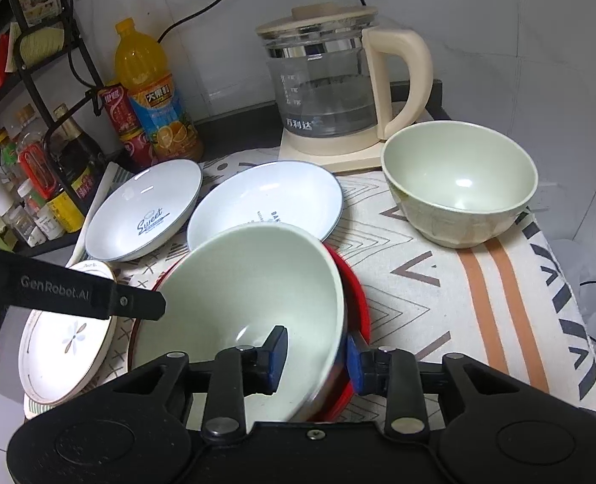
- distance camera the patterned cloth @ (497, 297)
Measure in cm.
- Roughly 23.2 centimetres
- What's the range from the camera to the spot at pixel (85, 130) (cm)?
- Roughly 48.9 centimetres
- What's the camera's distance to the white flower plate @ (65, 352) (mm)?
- Roughly 299 millimetres
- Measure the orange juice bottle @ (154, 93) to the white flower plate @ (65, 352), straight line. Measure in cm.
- Roughly 38.8 centimetres
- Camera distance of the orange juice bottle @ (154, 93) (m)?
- Roughly 0.412 metres
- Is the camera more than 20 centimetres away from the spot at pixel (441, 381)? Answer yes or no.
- No
